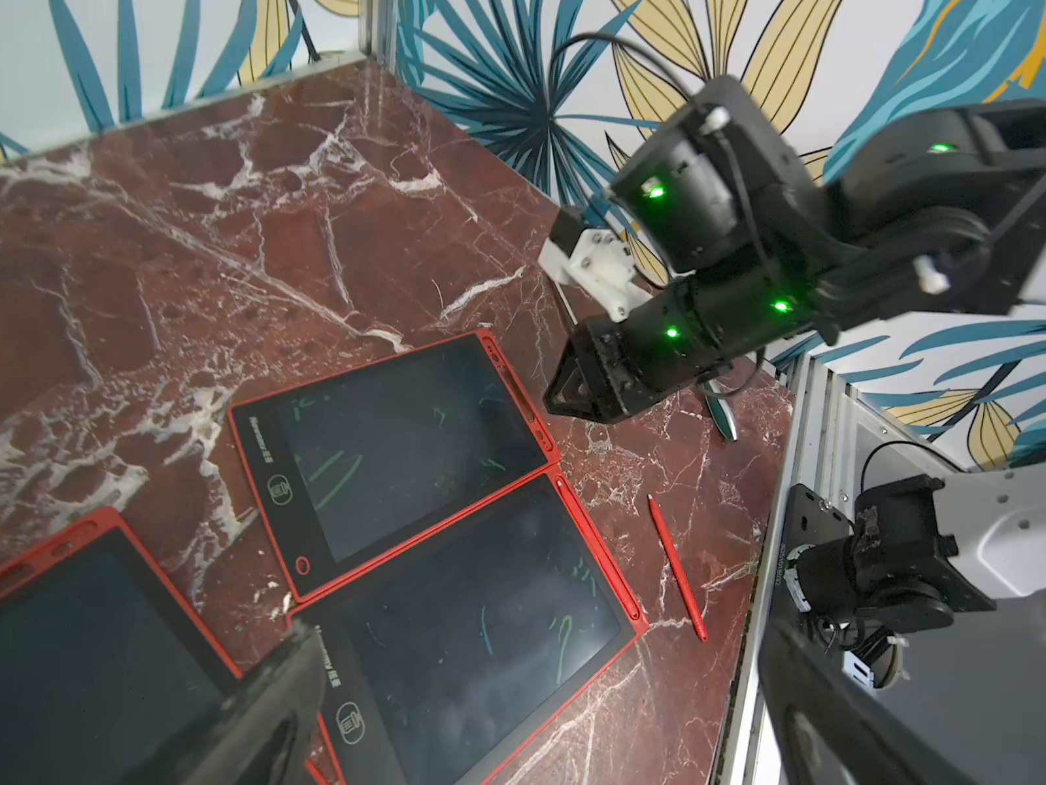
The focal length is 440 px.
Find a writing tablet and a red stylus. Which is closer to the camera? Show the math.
Writing tablet: at (469, 636), depth ≈ 30.6 cm
Red stylus: at (656, 513), depth ≈ 40.8 cm
Comparison: 30.6 < 40.8
Closer to the camera: writing tablet
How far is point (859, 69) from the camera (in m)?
0.417
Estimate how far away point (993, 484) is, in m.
0.294
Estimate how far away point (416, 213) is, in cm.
48.5
